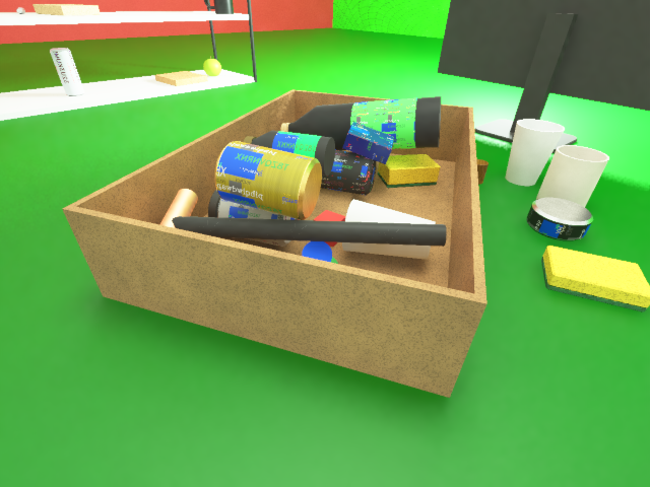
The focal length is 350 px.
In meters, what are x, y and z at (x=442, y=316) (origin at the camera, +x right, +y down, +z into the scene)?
(0.091, 0.056, 0.274)

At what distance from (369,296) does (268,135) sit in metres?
0.344

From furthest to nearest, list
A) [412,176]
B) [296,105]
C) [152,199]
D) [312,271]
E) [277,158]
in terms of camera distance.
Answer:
[296,105] > [412,176] > [152,199] > [277,158] > [312,271]

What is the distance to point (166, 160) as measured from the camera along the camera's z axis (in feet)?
1.525

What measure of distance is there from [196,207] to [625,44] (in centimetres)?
92.7

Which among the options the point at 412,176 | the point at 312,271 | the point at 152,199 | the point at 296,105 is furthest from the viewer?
the point at 296,105

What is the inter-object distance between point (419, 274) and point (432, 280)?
18mm

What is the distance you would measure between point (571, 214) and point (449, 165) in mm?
282

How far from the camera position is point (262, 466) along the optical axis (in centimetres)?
27.3

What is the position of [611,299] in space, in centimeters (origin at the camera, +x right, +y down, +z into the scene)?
(34.6, 6.8, 42.5)

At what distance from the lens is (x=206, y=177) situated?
557mm

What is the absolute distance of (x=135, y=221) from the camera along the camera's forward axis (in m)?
0.335

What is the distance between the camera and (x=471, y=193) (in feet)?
1.314

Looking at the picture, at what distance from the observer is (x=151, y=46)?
2.376m

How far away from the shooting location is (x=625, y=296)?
41.7 cm

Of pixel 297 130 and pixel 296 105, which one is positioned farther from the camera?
pixel 296 105

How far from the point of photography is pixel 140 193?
0.434 m

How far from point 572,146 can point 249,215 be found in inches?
22.47

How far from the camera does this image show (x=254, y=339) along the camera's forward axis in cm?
37.1

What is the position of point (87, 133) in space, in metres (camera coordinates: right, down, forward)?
(-0.606, -0.281, 0.899)

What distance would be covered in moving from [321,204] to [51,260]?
39.9cm

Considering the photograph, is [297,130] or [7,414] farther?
[297,130]
